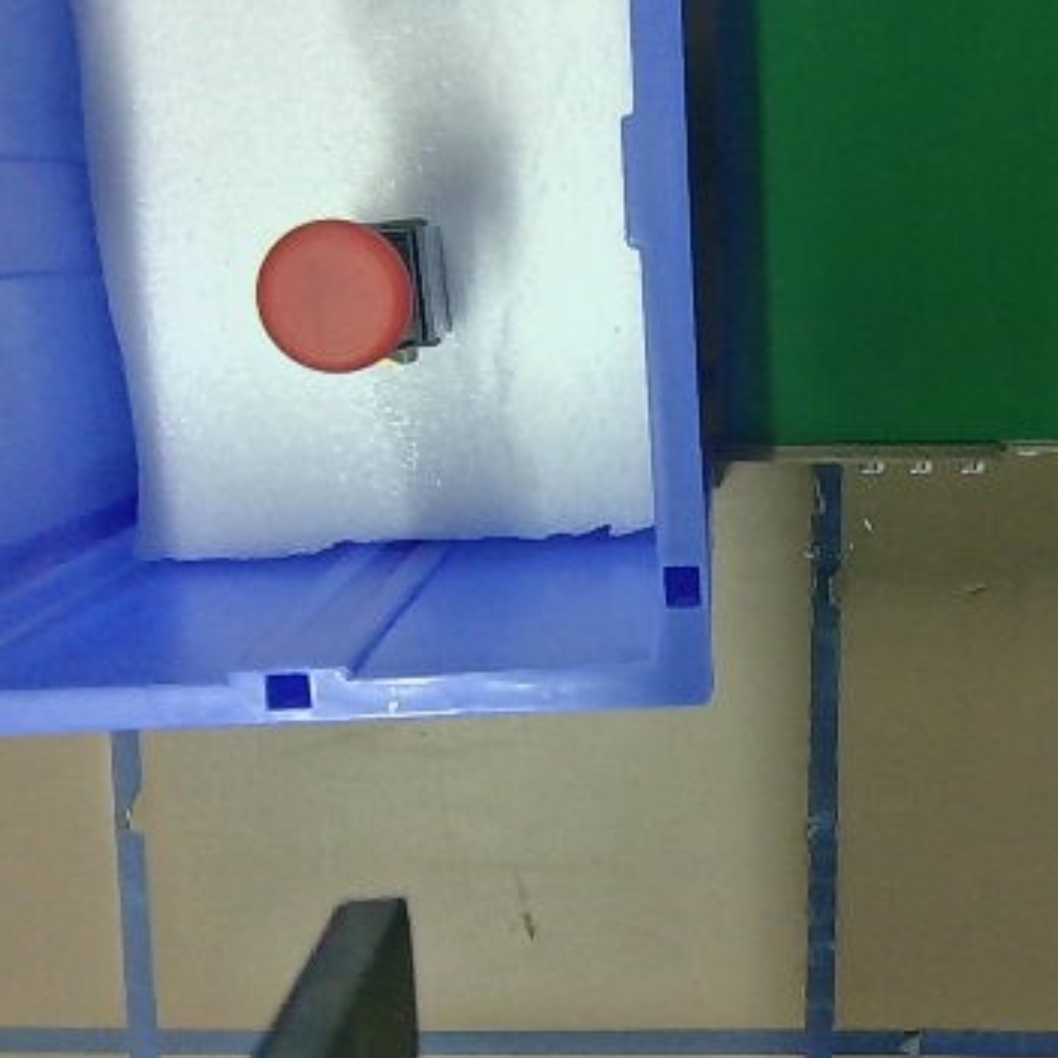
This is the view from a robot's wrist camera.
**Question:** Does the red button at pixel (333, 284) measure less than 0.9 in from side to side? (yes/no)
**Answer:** No

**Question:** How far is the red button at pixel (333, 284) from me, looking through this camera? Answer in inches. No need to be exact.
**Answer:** 14

